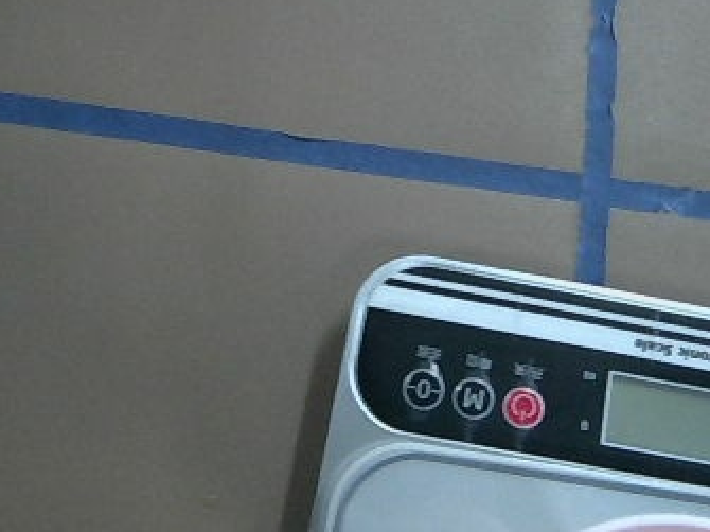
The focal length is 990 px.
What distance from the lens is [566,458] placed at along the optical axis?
28.0 cm

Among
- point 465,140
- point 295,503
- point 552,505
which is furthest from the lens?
point 465,140

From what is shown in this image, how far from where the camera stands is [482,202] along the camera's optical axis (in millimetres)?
316

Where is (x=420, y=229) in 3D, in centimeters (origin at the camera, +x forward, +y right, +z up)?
(31.3, 2.1, 1.2)

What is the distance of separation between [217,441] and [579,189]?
13.9 cm

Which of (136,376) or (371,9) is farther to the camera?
(371,9)

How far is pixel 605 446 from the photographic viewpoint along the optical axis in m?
0.28

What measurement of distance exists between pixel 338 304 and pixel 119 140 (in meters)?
0.09

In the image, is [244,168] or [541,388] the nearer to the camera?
[541,388]

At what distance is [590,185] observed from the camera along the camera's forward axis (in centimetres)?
31.9

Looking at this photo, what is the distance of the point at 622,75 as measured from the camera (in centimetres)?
32.8

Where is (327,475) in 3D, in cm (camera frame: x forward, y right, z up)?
(27.5, -0.8, -5.8)

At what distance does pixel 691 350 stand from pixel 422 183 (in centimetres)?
9.7

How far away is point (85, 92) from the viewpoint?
1.032 ft

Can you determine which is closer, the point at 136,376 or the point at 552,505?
the point at 552,505

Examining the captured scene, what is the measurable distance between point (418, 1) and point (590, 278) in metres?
0.11

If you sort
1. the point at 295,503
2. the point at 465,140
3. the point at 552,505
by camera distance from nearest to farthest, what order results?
the point at 552,505
the point at 295,503
the point at 465,140

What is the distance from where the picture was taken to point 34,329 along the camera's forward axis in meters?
0.30

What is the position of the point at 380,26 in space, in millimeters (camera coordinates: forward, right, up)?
(326, 8, 80)

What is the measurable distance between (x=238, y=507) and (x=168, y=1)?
16.3 cm

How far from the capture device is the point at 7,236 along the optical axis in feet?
1.00

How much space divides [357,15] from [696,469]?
17.7cm

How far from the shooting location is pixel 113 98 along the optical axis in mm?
315
